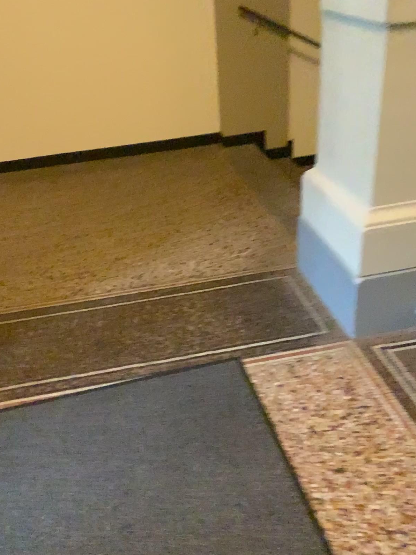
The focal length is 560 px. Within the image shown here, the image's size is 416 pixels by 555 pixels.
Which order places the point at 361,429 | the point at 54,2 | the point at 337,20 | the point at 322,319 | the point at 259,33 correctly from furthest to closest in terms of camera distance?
the point at 259,33
the point at 54,2
the point at 322,319
the point at 337,20
the point at 361,429

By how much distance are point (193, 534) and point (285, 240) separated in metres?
1.83

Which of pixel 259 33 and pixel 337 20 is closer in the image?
pixel 337 20

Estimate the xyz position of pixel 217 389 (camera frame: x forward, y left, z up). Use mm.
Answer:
(2099, -35, -422)

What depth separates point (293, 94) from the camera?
4.57m

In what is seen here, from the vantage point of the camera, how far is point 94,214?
11.8ft

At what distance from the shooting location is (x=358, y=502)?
1.64 meters

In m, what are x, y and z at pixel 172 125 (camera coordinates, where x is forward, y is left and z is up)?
(4.55, 0.29, 1.25)

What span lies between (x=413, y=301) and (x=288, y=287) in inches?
23.4

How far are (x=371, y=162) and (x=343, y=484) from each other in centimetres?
110

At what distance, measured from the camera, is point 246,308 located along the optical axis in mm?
2543

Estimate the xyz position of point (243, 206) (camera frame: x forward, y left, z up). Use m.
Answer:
(3.52, -0.22, 0.45)

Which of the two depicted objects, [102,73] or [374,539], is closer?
[374,539]

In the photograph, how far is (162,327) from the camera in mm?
2473

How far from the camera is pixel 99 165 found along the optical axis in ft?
14.4

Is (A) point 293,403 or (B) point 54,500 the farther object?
(A) point 293,403

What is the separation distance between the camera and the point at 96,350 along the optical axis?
2.36 meters

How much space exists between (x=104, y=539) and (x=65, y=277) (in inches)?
62.6

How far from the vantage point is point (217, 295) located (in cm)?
266

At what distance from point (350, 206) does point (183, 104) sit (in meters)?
2.64

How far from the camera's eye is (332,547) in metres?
1.53

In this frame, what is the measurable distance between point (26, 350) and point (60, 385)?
31cm

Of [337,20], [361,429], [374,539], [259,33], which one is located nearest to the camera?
[374,539]
